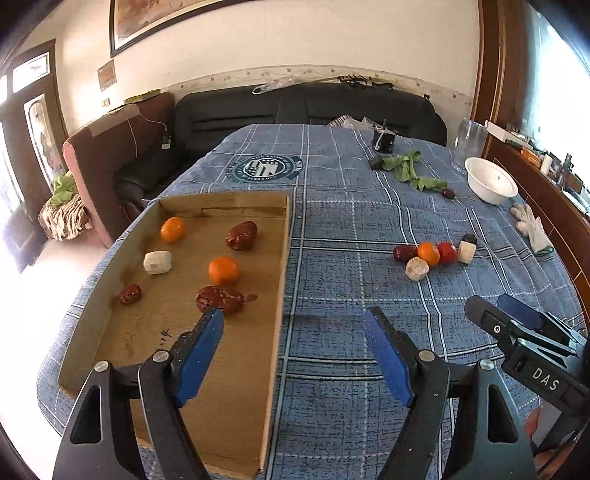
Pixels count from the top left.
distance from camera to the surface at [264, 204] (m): 0.301
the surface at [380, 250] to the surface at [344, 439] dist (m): 0.218
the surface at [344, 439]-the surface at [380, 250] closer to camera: surface at [344, 439]
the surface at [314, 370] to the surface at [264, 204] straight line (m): 0.215
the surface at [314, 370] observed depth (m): 0.172
